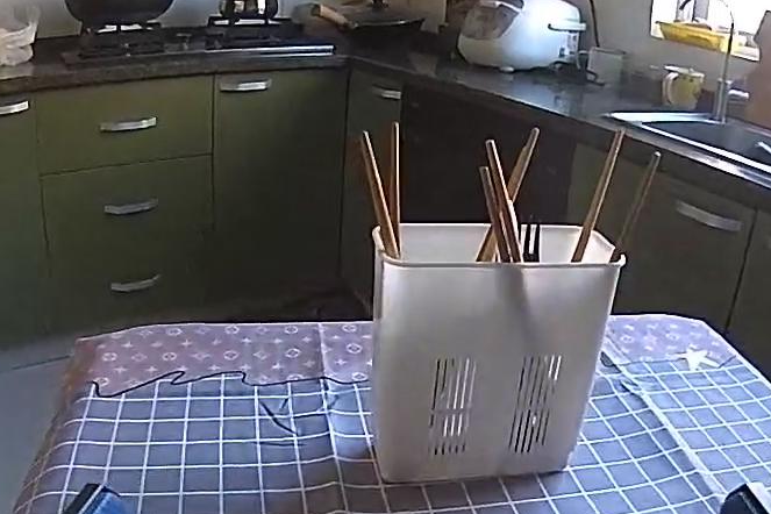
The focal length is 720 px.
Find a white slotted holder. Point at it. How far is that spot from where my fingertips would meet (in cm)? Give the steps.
Where the fingertips would meet: pixel (420, 482), depth ≈ 13.1 cm
White slotted holder: pixel (483, 349), depth ≈ 41.5 cm
Ahead = object depth - fingertip depth = 41.5 - 13.1 = 28.4 cm
Right of the fingertips ≈ 3.6 cm
Down from the fingertips ≈ -0.4 cm
Straight-line distance = √(ahead² + right² + down²) = √(28.4² + 3.6² + (-0.4)²) = 28.6 cm
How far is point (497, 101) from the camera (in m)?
1.433
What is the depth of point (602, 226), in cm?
126.5
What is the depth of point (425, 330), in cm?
40.3
